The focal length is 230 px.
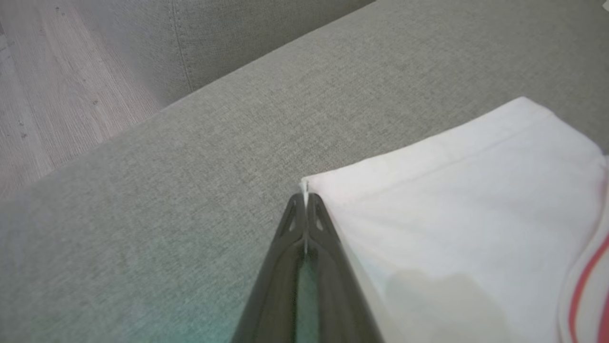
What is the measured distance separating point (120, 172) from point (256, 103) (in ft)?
0.246

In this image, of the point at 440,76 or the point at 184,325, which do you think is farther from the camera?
the point at 440,76

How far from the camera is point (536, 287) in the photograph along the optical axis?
0.089 metres

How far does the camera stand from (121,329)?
0.082 metres

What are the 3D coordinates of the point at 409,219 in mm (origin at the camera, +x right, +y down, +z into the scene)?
(46, 17, 100)

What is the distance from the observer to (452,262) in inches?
3.67

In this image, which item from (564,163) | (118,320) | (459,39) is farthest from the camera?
(459,39)

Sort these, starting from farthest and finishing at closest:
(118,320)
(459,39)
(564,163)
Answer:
(459,39), (564,163), (118,320)

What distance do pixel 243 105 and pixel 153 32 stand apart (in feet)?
0.579

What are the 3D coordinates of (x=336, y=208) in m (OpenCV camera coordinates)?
(0.014, 0.012, 0.101)

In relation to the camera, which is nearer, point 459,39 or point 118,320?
point 118,320

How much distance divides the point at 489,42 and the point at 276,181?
0.166 meters

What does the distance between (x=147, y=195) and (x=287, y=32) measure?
0.230m

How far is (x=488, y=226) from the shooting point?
3.89 inches

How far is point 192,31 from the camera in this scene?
21.1 cm

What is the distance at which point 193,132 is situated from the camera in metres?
0.119

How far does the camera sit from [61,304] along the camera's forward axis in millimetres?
85

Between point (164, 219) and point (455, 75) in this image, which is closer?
point (164, 219)

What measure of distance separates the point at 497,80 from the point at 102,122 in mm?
660

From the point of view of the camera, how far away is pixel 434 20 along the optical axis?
15.4cm

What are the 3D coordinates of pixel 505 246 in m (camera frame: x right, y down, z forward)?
(0.085, 0.027, 0.095)

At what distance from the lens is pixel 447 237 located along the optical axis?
0.320 ft

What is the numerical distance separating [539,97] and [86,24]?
0.888 meters
